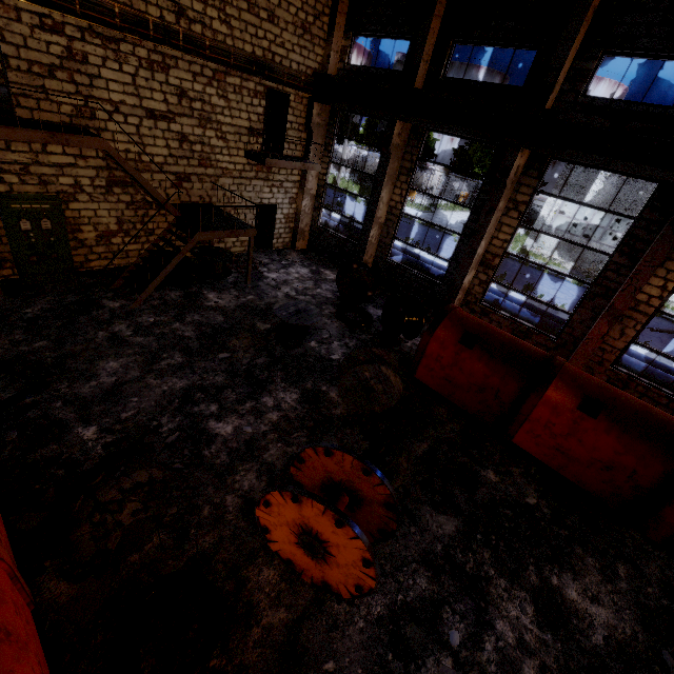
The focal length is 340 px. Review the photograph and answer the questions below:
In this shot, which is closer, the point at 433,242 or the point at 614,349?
the point at 614,349

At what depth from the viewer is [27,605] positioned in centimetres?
410

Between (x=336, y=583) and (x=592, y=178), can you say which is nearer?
(x=336, y=583)

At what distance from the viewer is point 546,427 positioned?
316 inches

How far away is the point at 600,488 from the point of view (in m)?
7.60

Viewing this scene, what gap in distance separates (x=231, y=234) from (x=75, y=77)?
543 centimetres

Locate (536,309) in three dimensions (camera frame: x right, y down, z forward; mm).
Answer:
(9188, -1285, 15516)

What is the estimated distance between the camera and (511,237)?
11586 mm

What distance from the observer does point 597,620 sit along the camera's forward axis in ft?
18.8

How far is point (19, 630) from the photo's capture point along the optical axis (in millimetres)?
3236

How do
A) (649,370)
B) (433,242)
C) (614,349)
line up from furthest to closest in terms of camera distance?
(433,242)
(649,370)
(614,349)

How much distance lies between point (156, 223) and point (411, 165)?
32.5 ft

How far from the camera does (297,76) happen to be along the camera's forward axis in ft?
44.0

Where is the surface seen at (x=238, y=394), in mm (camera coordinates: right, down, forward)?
(-2374, 1384, 8125)

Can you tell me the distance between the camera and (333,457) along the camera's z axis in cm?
516

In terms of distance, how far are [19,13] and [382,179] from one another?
10.8m

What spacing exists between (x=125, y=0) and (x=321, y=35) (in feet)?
24.0

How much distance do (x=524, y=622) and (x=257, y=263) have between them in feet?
46.1

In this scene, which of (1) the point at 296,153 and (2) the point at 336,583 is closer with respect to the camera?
(2) the point at 336,583

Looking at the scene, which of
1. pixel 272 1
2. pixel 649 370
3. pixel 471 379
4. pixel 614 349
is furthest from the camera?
pixel 649 370

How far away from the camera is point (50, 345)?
8.16 meters

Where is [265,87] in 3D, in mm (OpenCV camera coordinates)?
(-2701, -9463, 12805)

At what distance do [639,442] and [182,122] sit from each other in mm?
15528
